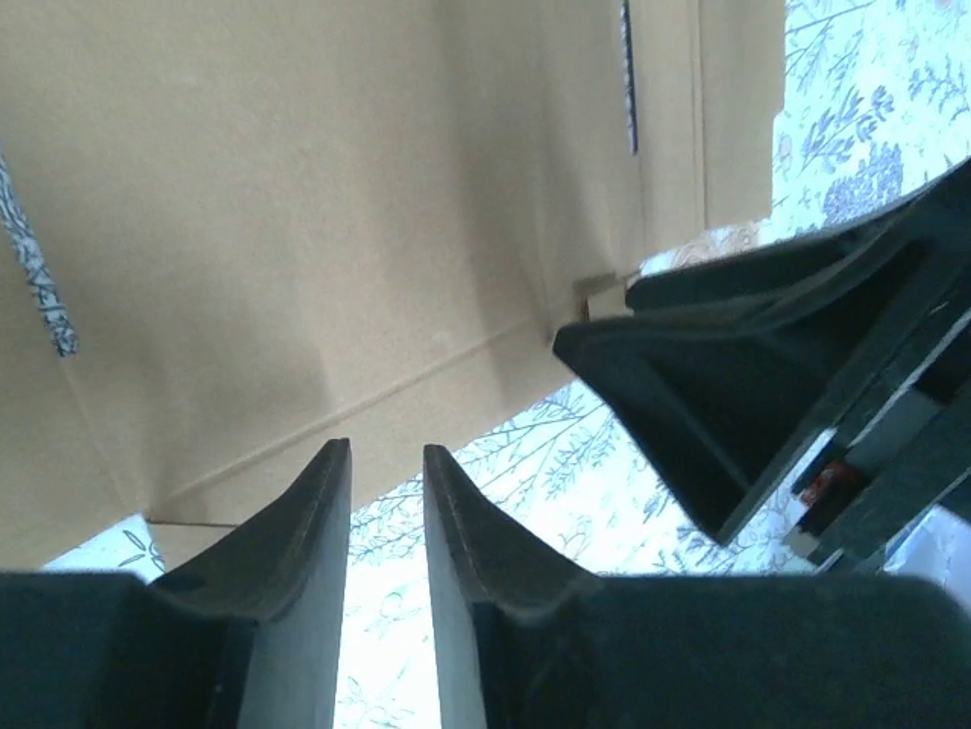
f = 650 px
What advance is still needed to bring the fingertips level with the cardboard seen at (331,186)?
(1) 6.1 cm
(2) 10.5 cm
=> 1
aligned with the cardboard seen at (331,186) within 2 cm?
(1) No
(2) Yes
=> 1
